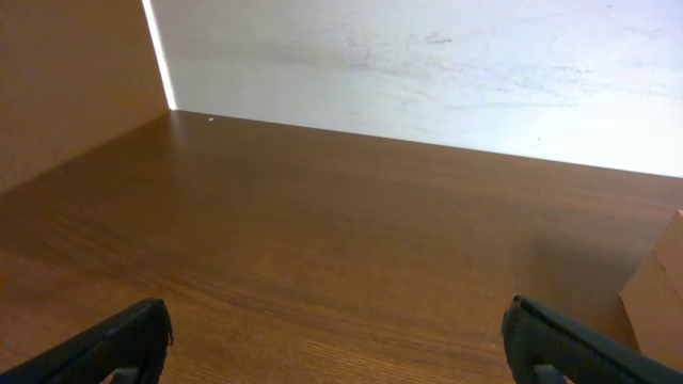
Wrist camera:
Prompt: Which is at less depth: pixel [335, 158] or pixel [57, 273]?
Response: The nearer one is pixel [57, 273].

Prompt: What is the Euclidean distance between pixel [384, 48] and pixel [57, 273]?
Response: That's roughly 51.9 cm.

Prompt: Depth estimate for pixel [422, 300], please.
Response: 31.8 cm, roughly.

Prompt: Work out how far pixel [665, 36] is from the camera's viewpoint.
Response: About 45.5 cm.

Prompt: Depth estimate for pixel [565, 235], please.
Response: Somewhere near 40.6 cm.

